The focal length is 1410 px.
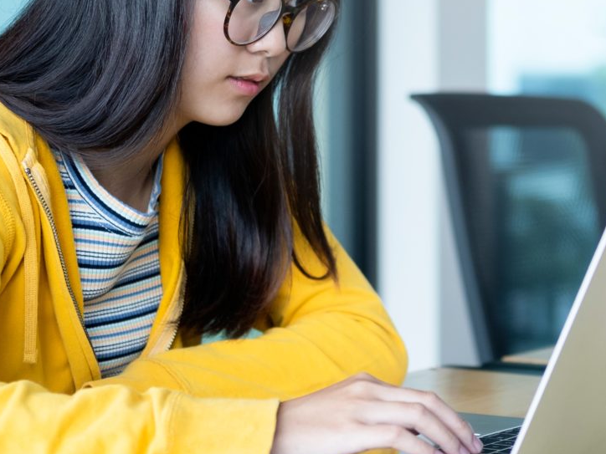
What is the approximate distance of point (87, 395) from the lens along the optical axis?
0.88m

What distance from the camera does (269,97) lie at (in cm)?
144

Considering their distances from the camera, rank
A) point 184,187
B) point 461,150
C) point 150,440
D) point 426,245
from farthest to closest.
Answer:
point 426,245
point 461,150
point 184,187
point 150,440

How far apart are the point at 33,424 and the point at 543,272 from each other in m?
1.13

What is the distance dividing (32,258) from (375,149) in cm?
252

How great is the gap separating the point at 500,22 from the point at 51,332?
286 cm

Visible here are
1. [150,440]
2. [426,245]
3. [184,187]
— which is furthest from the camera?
[426,245]

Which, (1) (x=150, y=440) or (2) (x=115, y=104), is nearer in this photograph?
(1) (x=150, y=440)

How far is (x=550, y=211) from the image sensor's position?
6.17 ft

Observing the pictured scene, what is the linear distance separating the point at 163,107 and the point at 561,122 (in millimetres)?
867

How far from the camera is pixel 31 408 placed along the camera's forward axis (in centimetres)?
87

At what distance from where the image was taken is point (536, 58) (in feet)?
13.1

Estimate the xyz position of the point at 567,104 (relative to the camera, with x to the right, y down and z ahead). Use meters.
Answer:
(0.37, -0.17, 1.96)

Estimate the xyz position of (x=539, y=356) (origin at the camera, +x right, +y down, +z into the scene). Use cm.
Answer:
(25, 14, 150)

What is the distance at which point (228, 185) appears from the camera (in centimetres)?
141

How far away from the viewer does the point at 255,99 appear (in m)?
1.43

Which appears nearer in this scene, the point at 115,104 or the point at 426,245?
the point at 115,104

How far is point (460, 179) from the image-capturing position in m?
1.76

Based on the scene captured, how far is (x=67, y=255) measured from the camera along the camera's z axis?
1.18m

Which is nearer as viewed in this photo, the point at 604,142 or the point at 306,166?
the point at 306,166

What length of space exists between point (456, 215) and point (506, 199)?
115 mm

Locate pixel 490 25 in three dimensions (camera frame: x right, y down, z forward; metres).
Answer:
(0.51, -0.55, 3.80)

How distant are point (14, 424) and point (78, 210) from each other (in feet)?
1.31
